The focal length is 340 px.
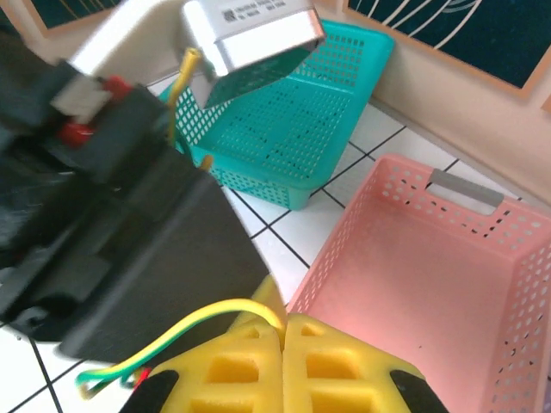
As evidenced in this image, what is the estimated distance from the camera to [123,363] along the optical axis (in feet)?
0.28

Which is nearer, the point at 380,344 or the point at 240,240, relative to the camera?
the point at 240,240

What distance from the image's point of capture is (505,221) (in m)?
0.39

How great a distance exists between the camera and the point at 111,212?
8.8 centimetres

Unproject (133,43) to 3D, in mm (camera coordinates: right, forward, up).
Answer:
(-37, 87, 43)

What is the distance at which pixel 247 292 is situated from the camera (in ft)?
0.32

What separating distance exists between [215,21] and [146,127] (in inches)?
1.69

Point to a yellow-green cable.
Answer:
(178, 329)

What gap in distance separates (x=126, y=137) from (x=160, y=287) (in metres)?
0.04

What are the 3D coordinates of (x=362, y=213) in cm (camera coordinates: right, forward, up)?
(11.3, 44.3, -0.5)

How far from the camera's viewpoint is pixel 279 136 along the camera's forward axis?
557 mm

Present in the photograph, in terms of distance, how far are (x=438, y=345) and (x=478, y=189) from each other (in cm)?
17.9

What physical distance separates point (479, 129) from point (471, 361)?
33.9 centimetres

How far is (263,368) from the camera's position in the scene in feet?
0.21

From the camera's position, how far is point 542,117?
43.6cm

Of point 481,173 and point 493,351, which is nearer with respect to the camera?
point 493,351

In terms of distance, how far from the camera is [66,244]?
0.09 m

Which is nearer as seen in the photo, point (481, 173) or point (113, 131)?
point (113, 131)
